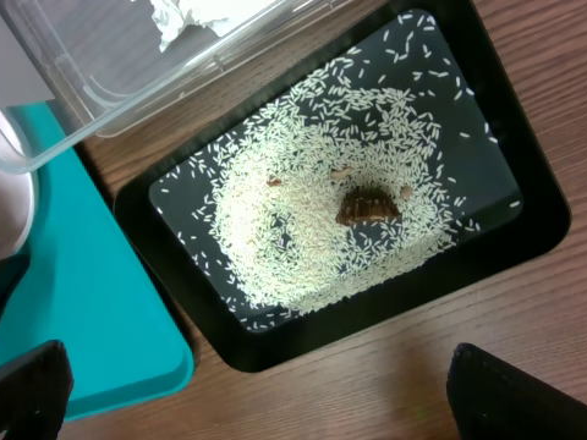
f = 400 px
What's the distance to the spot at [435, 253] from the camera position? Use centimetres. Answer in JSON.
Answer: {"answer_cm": 31.7}
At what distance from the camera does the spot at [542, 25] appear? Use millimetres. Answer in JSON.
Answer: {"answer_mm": 258}
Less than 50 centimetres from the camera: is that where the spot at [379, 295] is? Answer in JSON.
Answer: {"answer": true}
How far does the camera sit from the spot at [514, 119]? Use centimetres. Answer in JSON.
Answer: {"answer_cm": 25.4}
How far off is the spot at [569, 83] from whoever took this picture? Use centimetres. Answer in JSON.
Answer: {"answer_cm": 26.9}
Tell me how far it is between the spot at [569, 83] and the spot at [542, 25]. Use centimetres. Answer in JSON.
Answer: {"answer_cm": 4.2}
